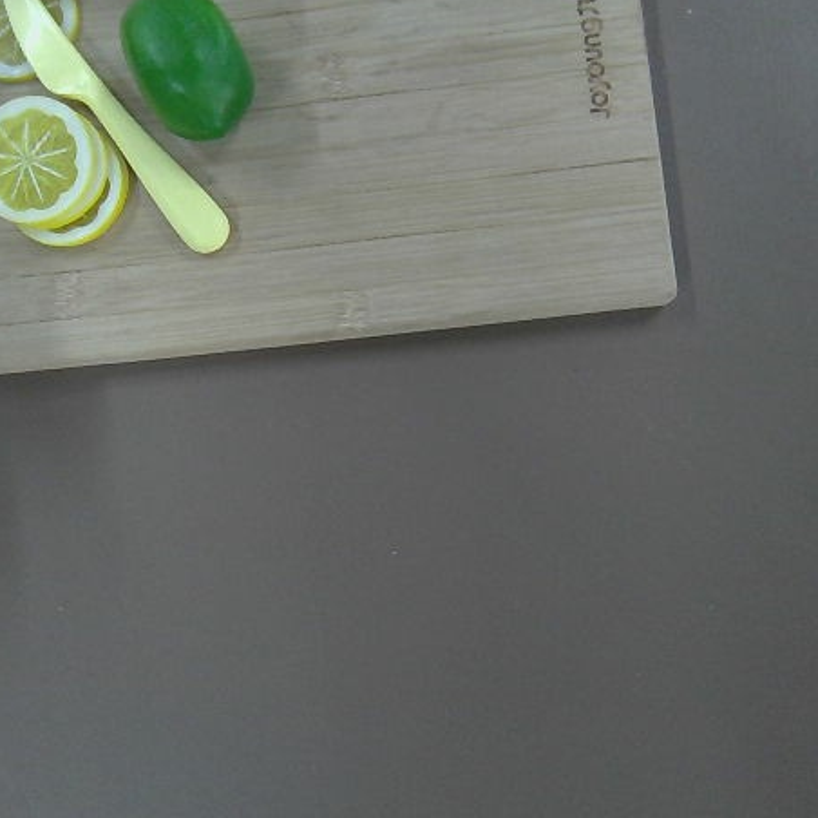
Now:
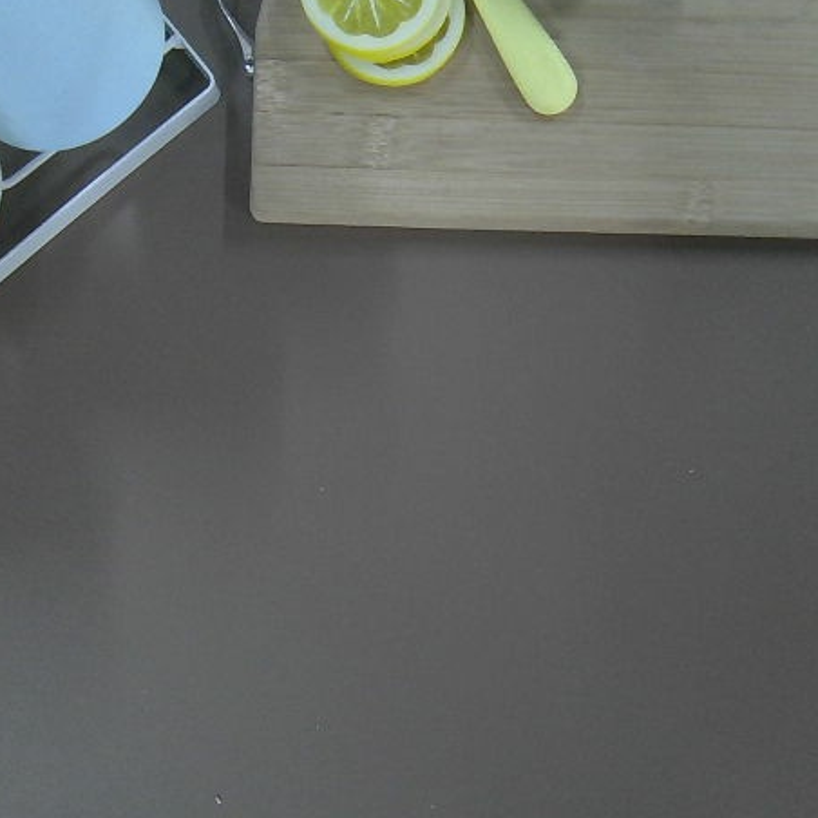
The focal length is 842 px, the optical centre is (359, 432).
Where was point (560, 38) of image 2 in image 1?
[213, 183]
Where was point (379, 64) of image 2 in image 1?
[52, 230]
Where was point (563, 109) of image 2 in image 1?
[220, 246]
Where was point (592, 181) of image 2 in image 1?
[256, 305]
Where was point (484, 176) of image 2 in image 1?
[160, 313]
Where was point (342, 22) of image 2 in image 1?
[11, 201]
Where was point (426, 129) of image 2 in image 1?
[105, 278]
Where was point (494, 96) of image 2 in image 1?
[162, 242]
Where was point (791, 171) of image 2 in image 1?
[436, 270]
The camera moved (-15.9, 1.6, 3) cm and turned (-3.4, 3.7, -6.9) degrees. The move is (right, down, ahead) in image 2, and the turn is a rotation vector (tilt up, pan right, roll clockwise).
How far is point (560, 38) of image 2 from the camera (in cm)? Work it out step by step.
Same point in image 1: (213, 183)
Lens distortion: small
Corrected for the turn = (213, 183) rotated by (3.4, -3.7, 6.9) degrees = (188, 104)
Disparity in x = 188 - 560 = -372 px
Pixels from centre = 188 - 359 = -171 px
Depth = (focal length × move right - pixels from centre × move ahead) / disparity = (842 × (-15.9) - (-171) × 3) / (-372) = (-13387.8 - (-513)) / (-372) = -12874.8 / (-372) = 34.6 cm
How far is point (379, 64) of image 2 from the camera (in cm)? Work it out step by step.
Same point in image 1: (52, 230)
Lens distortion: small
Corrected for the turn = (52, 230) rotated by (3.4, -3.7, 6.9) degrees = (14, 130)
Disparity in x = 14 - 379 = -365 px
Pixels from centre = 14 - 359 = -345 px
Depth = (focal length × move right - pixels from centre × move ahead) / disparity = (842 × (-15.9) - (-345) × 3) / (-365) = (-13387.8 - (-1035)) / (-365) = -12352.8 / (-365) = 33.8 cm
